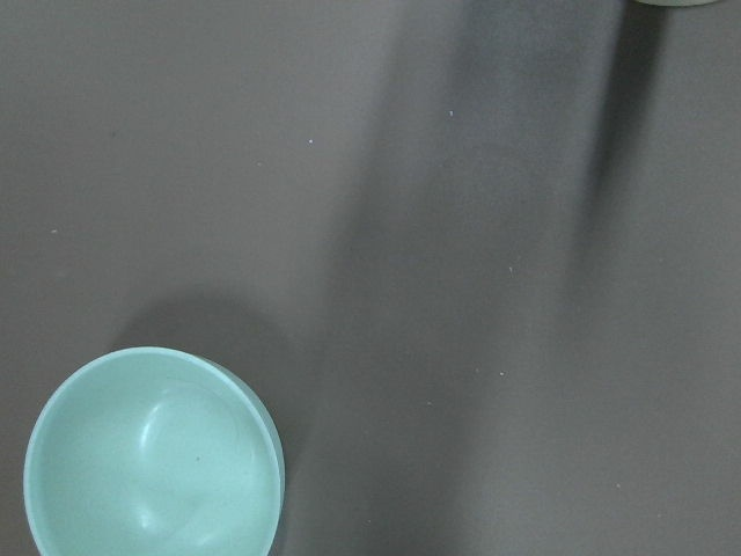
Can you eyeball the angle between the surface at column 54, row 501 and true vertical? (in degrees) 21 deg
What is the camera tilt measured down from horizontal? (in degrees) 81 deg
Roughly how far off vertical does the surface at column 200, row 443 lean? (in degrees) 87 deg
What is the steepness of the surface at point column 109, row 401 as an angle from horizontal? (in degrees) 63 deg
